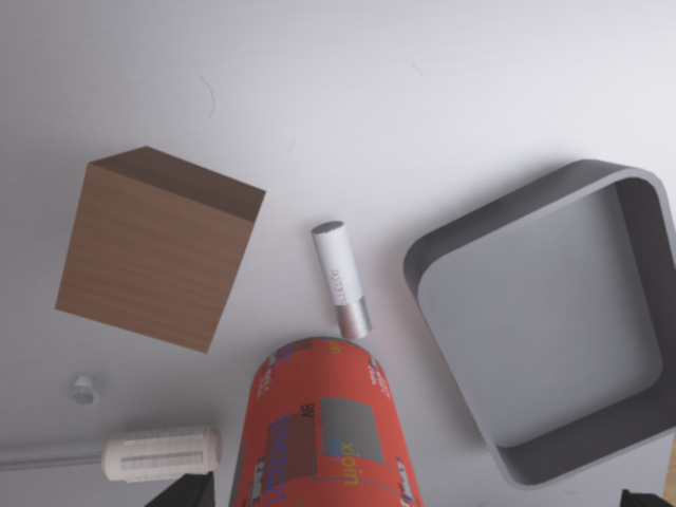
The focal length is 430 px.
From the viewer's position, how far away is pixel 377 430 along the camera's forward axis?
14.8cm

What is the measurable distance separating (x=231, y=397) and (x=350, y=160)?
12.5cm

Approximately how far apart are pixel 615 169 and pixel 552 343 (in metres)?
0.09

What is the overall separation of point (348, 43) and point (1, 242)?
15.8cm

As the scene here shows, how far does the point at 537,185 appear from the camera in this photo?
0.584 feet

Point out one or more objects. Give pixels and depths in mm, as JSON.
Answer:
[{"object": "battery", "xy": [341, 279], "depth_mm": 176}, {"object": "screwdriver", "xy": [142, 454], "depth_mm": 193}, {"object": "tray", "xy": [558, 318], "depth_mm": 203}, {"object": "cube", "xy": [157, 246], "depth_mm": 131}, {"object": "can", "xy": [322, 432], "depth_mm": 139}]

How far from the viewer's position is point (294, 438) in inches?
5.46

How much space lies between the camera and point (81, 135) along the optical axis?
165mm

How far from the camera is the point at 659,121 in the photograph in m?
0.18

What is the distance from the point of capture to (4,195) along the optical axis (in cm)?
17.0

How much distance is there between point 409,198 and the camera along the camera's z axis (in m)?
0.18

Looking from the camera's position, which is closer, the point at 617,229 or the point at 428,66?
the point at 428,66

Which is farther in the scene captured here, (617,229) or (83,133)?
(617,229)

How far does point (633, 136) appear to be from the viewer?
18.0cm

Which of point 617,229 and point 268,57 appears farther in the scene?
point 617,229

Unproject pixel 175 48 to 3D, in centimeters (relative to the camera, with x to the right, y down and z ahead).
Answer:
(-5.9, -7.4, 15.7)

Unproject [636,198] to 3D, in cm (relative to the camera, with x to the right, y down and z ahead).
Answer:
(11.9, -2.2, 17.4)

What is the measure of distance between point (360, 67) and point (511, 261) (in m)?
0.10
